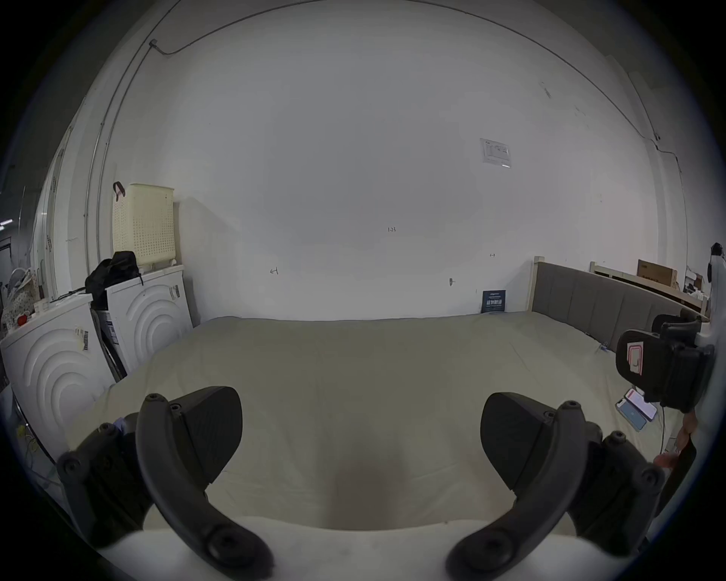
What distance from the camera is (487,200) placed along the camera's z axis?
1036mm

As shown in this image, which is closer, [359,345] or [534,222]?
[359,345]

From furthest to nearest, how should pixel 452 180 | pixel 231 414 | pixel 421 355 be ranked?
1. pixel 452 180
2. pixel 421 355
3. pixel 231 414

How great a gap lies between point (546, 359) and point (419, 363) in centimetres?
50.0

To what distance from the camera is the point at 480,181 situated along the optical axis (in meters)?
1.01

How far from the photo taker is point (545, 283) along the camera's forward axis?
0.97 m

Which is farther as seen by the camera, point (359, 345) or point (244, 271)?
point (244, 271)

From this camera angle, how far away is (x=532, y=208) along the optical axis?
3.410 feet

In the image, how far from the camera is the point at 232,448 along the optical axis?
0.07 m

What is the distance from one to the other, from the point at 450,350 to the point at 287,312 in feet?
2.88

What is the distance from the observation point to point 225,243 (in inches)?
42.09

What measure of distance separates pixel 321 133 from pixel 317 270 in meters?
0.76

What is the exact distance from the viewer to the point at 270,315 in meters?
1.17

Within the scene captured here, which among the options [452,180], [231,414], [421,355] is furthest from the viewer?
[452,180]

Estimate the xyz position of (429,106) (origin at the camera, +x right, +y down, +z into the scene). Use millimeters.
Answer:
(378, -1062, 895)

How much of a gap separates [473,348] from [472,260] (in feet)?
1.91

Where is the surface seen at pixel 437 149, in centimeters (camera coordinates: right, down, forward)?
(40.6, -77.6, 96.8)

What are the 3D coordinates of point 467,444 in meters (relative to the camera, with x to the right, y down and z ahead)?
(0.223, 0.327, 0.348)

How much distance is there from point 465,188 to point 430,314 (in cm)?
75.0

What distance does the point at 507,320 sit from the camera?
3.200 feet

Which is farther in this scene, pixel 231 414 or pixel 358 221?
pixel 358 221

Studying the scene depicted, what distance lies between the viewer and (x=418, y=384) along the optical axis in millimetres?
571

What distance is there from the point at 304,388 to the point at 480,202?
1238 mm
